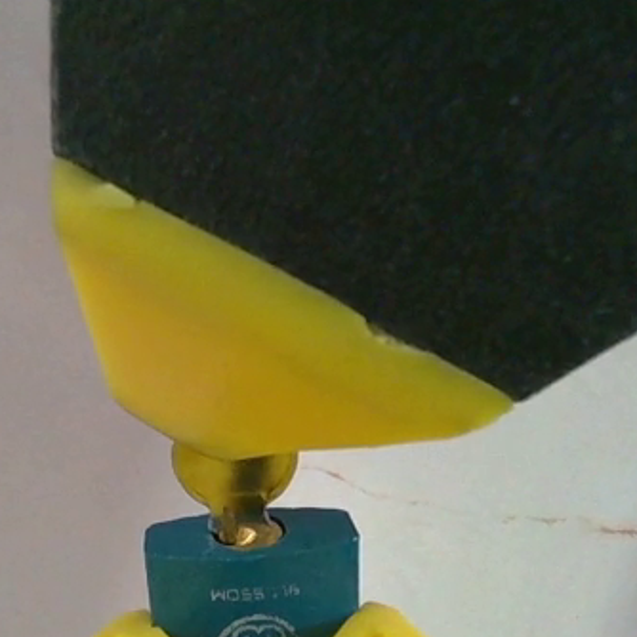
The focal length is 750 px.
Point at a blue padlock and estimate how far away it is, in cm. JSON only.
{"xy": [252, 616], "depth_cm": 8.5}
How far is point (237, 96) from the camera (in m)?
0.045
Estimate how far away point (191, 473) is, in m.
0.088
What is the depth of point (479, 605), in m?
0.195
